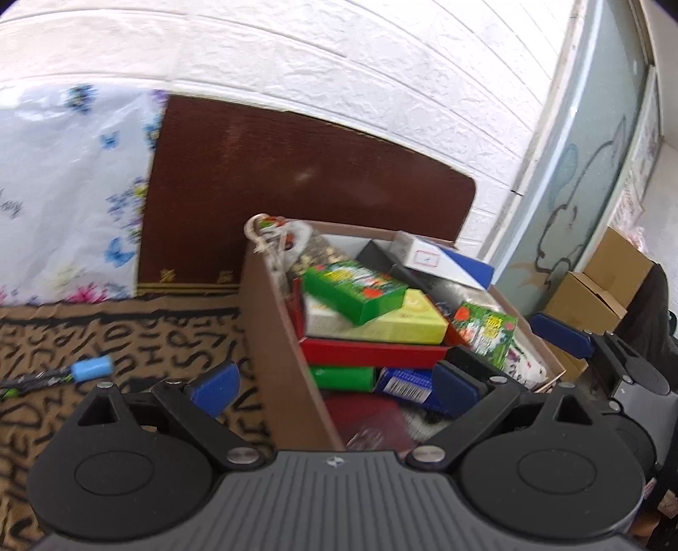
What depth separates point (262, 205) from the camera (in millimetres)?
344

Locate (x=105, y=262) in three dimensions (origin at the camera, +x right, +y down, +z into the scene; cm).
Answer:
(-25.6, -2.8, 28.6)

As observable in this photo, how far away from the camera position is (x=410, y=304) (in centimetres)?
26.8

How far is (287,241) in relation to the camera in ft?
0.928

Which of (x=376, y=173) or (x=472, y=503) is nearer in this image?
(x=472, y=503)

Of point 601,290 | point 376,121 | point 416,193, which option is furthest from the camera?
point 601,290

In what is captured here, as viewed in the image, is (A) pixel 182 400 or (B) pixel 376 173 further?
(B) pixel 376 173

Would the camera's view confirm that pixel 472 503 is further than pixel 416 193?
No

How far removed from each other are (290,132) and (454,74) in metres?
0.293

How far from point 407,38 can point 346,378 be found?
0.419 metres

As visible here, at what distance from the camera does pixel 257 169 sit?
1.037 ft

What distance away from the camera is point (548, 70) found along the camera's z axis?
44.4 centimetres

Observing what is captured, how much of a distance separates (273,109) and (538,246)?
2.849 ft

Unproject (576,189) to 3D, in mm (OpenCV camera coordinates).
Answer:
(769, -309, 746)

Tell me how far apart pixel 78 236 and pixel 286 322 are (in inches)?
10.09

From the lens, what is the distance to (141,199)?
0.271 meters

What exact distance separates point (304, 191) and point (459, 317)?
0.728ft

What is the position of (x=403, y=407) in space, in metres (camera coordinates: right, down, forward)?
(0.052, 0.091, 0.221)

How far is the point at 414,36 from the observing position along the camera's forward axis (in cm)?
31.6

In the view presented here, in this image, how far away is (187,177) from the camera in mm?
284

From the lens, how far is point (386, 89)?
356 mm

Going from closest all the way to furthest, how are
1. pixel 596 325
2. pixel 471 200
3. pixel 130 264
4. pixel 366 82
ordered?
pixel 130 264, pixel 366 82, pixel 471 200, pixel 596 325

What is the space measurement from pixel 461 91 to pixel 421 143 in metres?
0.121
